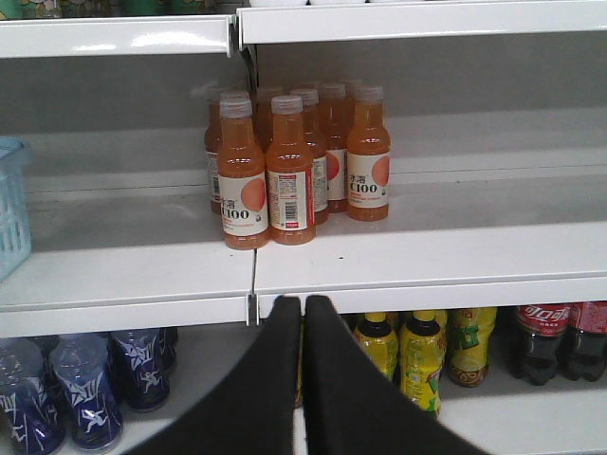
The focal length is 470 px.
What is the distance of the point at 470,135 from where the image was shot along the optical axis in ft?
2.768

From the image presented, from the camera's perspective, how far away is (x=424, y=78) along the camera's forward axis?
80.4 centimetres

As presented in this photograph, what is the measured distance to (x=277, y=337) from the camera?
0.305 ft

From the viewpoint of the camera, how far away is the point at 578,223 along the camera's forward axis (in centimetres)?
69.0

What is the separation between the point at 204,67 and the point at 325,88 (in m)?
0.220

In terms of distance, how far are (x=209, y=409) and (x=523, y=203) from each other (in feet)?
2.586

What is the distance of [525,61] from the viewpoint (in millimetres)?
798

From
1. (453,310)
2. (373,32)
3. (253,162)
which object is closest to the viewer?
(373,32)

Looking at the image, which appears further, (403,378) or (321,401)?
(403,378)

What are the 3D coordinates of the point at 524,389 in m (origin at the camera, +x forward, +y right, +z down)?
(0.787, 0.375, 0.295)

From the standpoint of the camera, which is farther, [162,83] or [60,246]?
[162,83]

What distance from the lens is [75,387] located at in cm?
65.3

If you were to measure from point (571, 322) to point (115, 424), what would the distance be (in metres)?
0.729

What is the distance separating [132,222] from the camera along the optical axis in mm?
741

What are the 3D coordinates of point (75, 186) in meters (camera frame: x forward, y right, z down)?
(0.834, -0.397, -0.046)

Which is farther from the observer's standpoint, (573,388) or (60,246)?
(573,388)

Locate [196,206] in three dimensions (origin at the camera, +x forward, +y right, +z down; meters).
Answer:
(0.795, -0.175, -0.011)

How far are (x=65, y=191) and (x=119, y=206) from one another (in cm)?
11.5

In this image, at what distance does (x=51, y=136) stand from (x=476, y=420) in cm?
83.5

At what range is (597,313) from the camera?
73.8 cm

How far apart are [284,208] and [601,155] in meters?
0.632

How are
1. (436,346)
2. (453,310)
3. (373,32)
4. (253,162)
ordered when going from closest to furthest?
1. (373,32)
2. (253,162)
3. (436,346)
4. (453,310)

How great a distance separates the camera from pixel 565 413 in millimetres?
738
